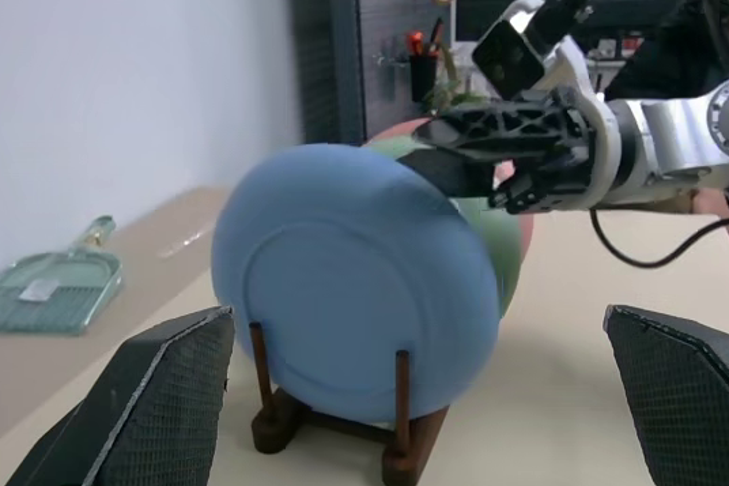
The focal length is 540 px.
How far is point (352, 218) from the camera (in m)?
0.272
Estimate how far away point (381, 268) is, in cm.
27.6
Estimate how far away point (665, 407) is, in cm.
8.2
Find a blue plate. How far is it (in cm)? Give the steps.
Pixel: (358, 267)
Edges: (246, 176), (462, 391)
Apparent span = sqrt((462 - 246)**2 + (391 - 176)**2) = 305 px
Real span ~ 17.0 cm
Distance from the camera = focal length * real span / apparent span = 540 * 17.0 / 305 = 30.1 cm
